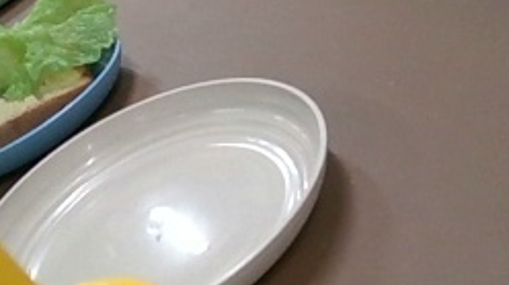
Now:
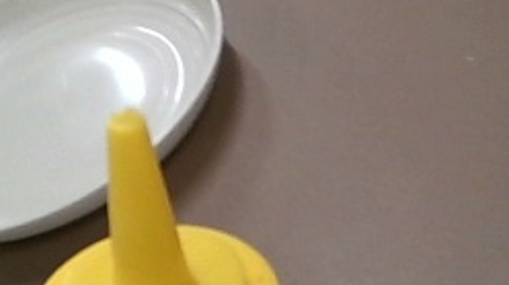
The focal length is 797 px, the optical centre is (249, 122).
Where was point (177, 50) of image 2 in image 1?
[279, 156]
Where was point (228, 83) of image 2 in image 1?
[334, 183]
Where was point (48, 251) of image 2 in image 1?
out of view
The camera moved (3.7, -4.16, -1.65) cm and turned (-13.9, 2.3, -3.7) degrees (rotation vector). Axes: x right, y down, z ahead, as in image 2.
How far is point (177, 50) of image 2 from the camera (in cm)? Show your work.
Match in image 1: (279, 156)
Lens distortion: small
With the camera's turn undone = (279, 156) rotated by (13.9, -2.3, 3.7) degrees = (251, -39)
Parallax in y = -39 − 50 = -89 px
Pixels from centre = -39 − 122 = -161 px
Depth = (focal length × move down − pixels from centre × move ahead) ÷ parallax = (797 × (-4.16) − (-161) × (-1.65)) ÷ (-89) = (-3315.52 − 265.65) ÷ (-89) = -3581.17 ÷ (-89) = 40.2 cm
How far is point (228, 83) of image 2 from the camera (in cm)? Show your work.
Match in image 1: (334, 183)
Lens distortion: small
With the camera's turn undone = (334, 183) rotated by (13.9, -2.3, 3.7) degrees = (304, -7)
Parallax in y = -7 − 83 = -90 px
Pixels from centre = -7 − 122 = -129 px
Depth = (focal length × move down − pixels from centre × move ahead) ÷ parallax = (797 × (-4.16) − (-129) × (-1.65)) ÷ (-90) = (-3315.52 − 212.85) ÷ (-90) = -3528.37 ÷ (-90) = 39.2 cm
